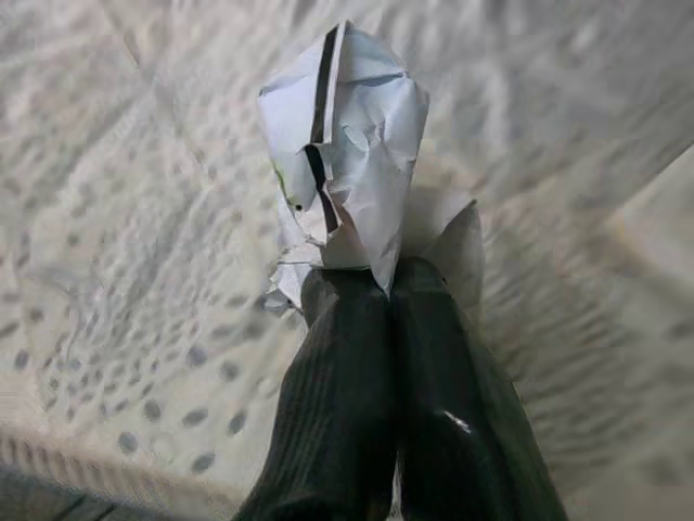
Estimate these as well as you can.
**Along the viewing direction, how far away is pixel (501, 242)? Roughly is fine. Tell me briefly.**
18 cm.

**Along the viewing direction, how far away is pixel (144, 197)? Roughly is fine. Tell me briefly.**
22 cm.

**Along the viewing direction, how far away is pixel (23, 266)? Roughly is fine. Tell me briefly.**
20 cm.

**Along the viewing direction, how far away is pixel (582, 58)? Roughly is fine. Tell me briefly.**
25 cm.

**Along the viewing direction, how far away is pixel (89, 330)? Roughly is fine. Tell me briefly.**
18 cm.

